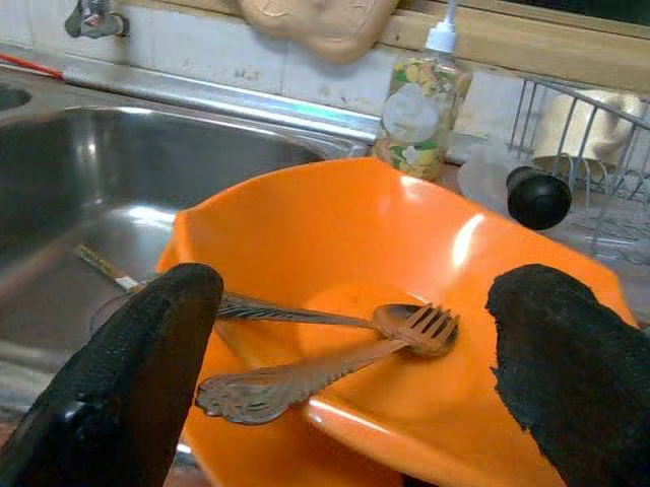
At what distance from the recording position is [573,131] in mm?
400

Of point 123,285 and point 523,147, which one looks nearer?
point 123,285

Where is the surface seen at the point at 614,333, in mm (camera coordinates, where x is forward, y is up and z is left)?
(66, -15, -47)

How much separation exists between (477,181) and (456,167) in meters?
0.078

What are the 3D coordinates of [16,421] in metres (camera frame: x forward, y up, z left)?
(0.151, -0.067, 0.114)

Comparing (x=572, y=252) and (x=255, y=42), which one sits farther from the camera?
(x=255, y=42)

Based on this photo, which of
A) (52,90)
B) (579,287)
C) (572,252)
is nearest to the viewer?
(579,287)

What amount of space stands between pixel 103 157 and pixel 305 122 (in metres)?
0.251

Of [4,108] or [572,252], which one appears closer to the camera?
[572,252]

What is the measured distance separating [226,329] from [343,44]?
44.8cm

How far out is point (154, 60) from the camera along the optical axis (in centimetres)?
55.2

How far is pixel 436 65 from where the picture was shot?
386 millimetres

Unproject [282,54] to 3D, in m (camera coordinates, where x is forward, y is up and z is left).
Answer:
(0.523, 0.239, 0.054)

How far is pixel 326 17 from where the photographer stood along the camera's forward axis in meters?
0.478

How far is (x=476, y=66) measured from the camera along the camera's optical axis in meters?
0.493

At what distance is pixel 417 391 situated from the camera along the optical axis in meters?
0.187

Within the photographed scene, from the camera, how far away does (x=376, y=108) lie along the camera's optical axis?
1.752 feet

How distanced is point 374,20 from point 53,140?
1.279ft

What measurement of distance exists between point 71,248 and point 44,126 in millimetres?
137

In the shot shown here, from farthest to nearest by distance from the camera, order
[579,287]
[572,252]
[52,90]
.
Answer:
[52,90] > [572,252] > [579,287]

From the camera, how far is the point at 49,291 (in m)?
0.418

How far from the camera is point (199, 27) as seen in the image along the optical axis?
52.5 cm

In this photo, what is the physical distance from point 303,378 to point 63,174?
18.74 inches
